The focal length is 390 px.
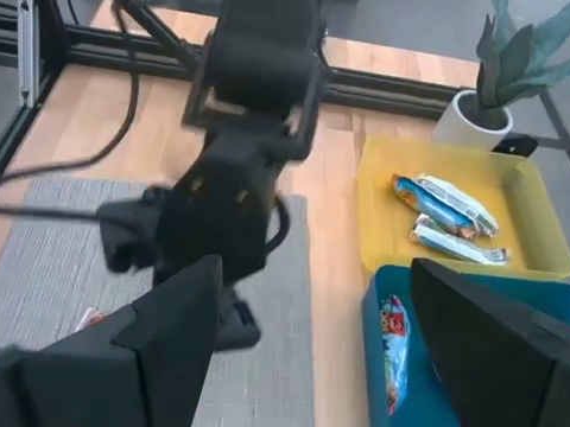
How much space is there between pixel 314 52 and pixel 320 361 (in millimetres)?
325

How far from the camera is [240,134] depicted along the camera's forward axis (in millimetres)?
229

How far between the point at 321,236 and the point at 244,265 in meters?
0.307

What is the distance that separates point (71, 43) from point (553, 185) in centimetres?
208.4

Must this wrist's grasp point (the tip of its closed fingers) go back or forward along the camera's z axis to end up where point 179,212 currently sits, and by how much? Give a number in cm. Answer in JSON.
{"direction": "forward", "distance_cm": 9.6}

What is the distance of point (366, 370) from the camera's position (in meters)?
0.429

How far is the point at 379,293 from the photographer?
461 millimetres

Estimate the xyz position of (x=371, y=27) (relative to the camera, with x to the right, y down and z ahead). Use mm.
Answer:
(534, -1152, 2370)

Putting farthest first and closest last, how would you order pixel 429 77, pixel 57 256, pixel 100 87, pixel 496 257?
1. pixel 429 77
2. pixel 100 87
3. pixel 496 257
4. pixel 57 256

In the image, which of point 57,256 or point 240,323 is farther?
point 57,256

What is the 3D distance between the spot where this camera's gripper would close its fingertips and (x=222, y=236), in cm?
10.7

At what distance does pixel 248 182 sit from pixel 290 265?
0.981 feet

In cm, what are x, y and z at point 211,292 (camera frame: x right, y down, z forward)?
(-1.8, 1.9, 9.3)

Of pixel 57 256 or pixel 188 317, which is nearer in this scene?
pixel 188 317

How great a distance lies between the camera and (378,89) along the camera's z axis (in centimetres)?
67.1

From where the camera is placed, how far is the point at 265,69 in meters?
0.234

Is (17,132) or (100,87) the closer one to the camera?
(17,132)

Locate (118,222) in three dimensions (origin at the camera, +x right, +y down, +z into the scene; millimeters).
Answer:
(-116, 6, 265)

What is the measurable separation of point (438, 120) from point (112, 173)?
1.754ft

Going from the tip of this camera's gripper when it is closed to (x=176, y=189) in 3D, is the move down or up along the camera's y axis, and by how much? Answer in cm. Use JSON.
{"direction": "up", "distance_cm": 3.1}

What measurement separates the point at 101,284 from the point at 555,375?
1.490 feet

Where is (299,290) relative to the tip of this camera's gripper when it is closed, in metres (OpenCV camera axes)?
(0.009, 0.075, 0.358)

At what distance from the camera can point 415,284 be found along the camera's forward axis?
3.99 inches

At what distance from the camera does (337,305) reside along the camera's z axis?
465 millimetres

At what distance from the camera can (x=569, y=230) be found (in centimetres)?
173.3

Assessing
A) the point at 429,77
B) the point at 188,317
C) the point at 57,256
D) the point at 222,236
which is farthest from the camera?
the point at 429,77

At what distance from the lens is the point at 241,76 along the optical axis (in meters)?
0.237
